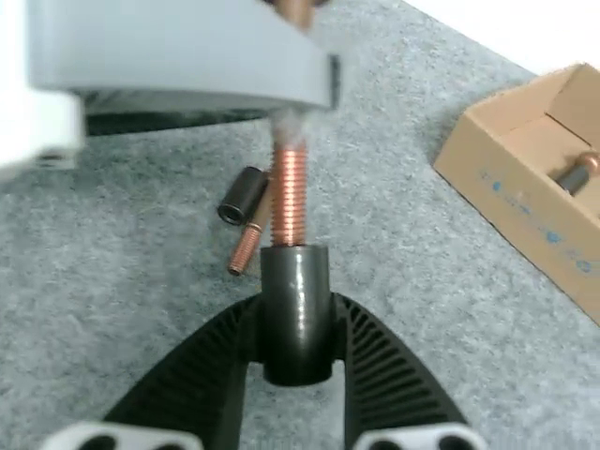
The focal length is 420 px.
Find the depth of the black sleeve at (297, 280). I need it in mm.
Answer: Around 110 mm.
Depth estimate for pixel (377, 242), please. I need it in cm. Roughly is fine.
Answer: Close to 25 cm.
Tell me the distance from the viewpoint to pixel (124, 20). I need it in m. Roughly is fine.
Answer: About 0.06 m from the camera.
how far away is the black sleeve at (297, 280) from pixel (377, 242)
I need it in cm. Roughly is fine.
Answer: My estimate is 15 cm.
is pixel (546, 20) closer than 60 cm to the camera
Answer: yes
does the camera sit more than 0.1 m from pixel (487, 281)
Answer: yes
